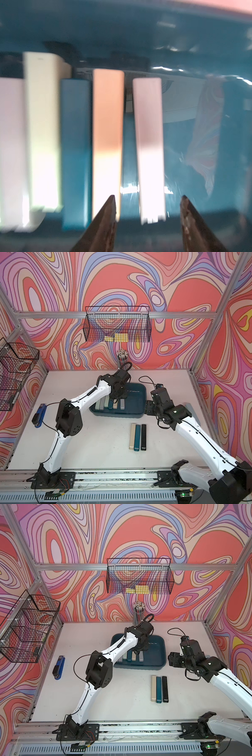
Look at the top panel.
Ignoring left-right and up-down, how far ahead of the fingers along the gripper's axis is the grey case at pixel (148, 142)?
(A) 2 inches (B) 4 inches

A

